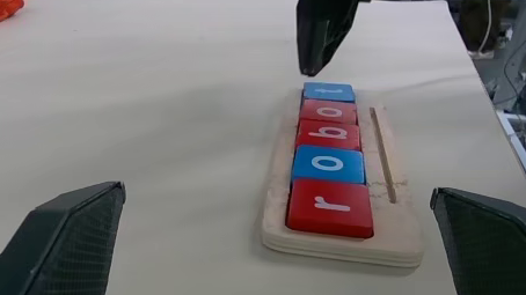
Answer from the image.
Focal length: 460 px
Query: Tell me if the red block seen at <323, 207> would slide into a 18 mm opening without touching the sides. Yes or no?
Result: no
Query: Of the pale light-wood narrow tray seen at <395, 245> and the blue block seen at <319, 163>, which one is farther from the camera? Answer in a sentence.
Result: Of the blue block seen at <319, 163> and the pale light-wood narrow tray seen at <395, 245>, the one farther from the camera is the blue block.
